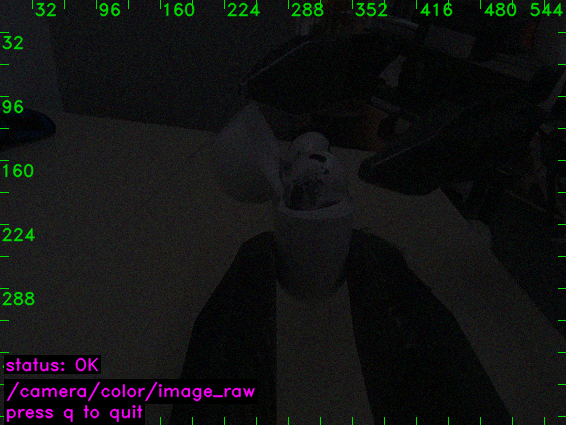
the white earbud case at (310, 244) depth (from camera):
7.8 cm
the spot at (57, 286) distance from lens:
25.2 cm
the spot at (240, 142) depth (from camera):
7.8 cm
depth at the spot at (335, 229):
7.8 cm
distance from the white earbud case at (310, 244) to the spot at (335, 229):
0.7 cm
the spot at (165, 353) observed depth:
20.6 cm
